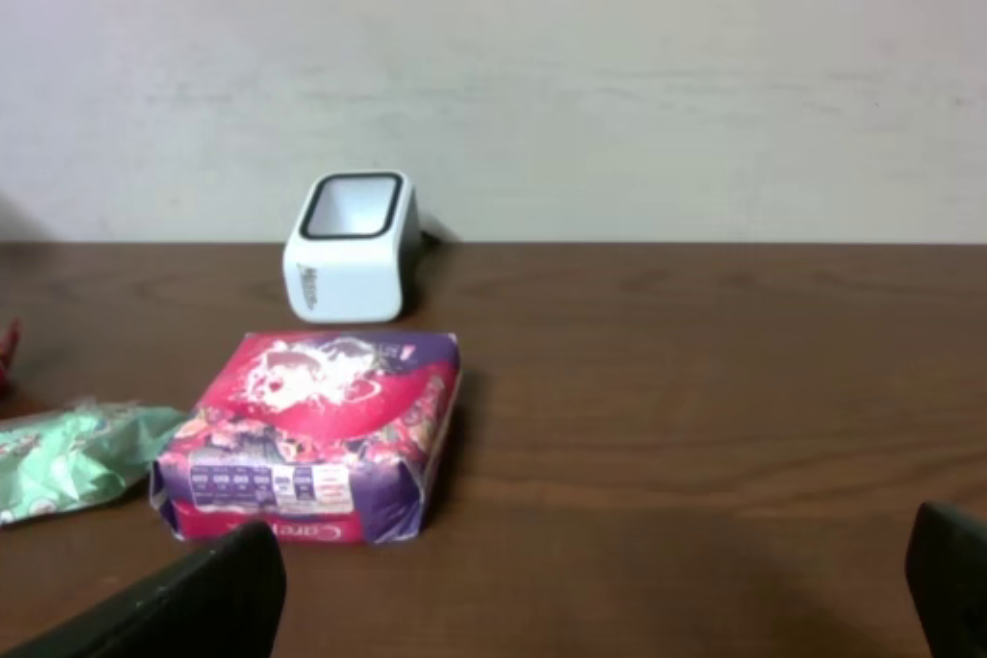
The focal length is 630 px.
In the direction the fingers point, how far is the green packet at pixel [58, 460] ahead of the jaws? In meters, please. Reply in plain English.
Depth-wise, along the approach, the green packet at pixel [58, 460] lies in front of the fingers by 0.180 meters.
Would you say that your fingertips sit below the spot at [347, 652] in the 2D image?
No.
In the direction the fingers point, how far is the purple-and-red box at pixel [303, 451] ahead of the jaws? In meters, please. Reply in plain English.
Depth-wise, along the approach, the purple-and-red box at pixel [303, 451] lies in front of the fingers by 0.162 meters.
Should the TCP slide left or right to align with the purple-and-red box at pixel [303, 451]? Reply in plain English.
The purple-and-red box at pixel [303, 451] is positioned to the gripper's left.
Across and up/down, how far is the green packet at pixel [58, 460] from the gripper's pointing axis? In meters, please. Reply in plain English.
To line the gripper up with the green packet at pixel [58, 460] in its own frame, it should move 0.259 meters to the left and 0.108 meters down.
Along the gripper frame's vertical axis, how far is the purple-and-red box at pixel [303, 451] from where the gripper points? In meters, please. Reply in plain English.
The TCP, moving up or down in the tool frame to center on the purple-and-red box at pixel [303, 451], needs to go 0.089 meters down.
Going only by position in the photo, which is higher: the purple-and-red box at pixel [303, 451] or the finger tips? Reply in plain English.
In the photo, the purple-and-red box at pixel [303, 451] appears higher than the finger tips.
